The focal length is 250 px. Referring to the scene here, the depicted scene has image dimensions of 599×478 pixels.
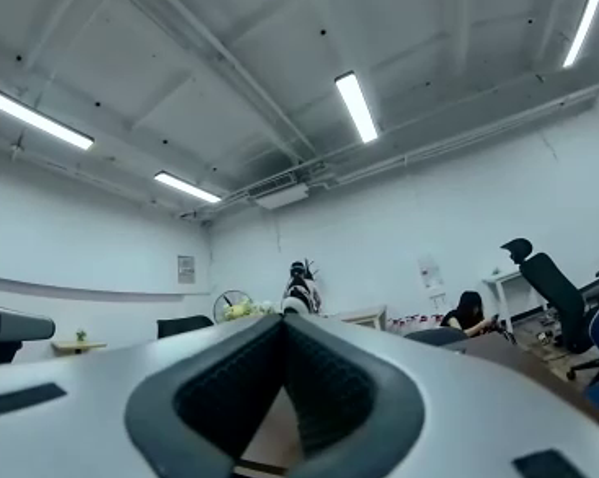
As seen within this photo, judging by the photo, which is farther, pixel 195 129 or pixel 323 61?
pixel 195 129

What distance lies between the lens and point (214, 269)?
5.094m

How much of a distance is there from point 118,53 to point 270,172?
303.5cm

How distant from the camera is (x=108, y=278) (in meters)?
3.166

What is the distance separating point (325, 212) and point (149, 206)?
3166mm

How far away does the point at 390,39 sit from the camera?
2.250 meters

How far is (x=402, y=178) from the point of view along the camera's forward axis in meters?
3.713

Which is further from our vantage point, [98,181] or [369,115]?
[98,181]

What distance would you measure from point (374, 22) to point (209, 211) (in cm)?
404.7

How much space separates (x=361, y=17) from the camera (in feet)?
6.336

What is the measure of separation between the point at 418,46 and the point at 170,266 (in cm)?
521.0

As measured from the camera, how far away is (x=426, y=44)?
7.713 ft

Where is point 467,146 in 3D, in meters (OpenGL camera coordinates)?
(2.672, 1.353, -3.301)

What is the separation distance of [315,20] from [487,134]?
2907 mm

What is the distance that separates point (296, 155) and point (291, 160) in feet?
1.300

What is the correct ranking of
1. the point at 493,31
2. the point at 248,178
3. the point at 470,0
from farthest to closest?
the point at 248,178, the point at 493,31, the point at 470,0

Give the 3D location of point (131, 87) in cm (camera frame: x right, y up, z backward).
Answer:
(-187.6, 160.9, -205.7)

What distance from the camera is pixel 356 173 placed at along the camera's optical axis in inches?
141.38

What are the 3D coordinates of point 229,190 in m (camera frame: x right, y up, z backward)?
(-1.277, 0.865, -4.317)

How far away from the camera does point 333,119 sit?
11.212 ft

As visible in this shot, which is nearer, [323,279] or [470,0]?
[470,0]

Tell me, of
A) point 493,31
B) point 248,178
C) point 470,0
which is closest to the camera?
point 470,0

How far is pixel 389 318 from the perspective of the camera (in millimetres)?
3515
